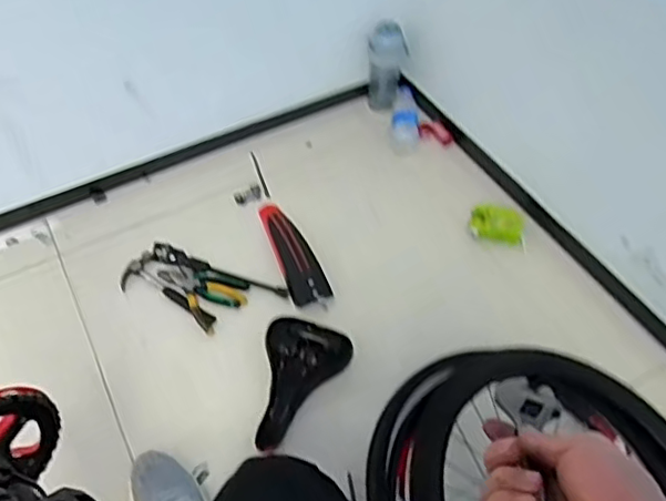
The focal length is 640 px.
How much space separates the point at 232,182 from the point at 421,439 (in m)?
0.76

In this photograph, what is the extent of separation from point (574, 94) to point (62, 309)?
1.05 metres

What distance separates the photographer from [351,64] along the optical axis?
1.49 meters

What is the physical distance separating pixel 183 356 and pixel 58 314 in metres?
0.27

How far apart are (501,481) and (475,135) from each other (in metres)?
1.12

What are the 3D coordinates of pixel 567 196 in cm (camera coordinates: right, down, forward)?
(47.2, -11.0, 131.2)

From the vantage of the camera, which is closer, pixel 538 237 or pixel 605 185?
pixel 605 185

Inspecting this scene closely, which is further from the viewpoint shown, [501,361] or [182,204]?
[182,204]

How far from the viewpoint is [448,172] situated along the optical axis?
4.885ft

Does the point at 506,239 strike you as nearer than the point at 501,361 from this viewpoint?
No

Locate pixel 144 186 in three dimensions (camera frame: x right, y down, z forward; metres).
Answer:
(-0.433, -0.147, 1.454)

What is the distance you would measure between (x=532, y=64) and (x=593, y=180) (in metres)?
0.25

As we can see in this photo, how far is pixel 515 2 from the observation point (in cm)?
117.4

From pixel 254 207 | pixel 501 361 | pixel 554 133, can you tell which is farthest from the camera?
pixel 254 207

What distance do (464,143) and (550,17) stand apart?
423 millimetres

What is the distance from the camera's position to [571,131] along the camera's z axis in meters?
1.23

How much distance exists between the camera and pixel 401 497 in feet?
2.98

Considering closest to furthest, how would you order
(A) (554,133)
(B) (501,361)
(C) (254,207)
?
(B) (501,361) < (A) (554,133) < (C) (254,207)

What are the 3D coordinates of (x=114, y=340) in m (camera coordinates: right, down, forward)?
(-0.416, 0.171, 1.222)

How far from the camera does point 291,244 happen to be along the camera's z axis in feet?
4.22

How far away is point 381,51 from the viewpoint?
1.47 m

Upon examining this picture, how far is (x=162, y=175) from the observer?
147.2cm

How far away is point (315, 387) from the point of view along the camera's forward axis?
1.17 metres
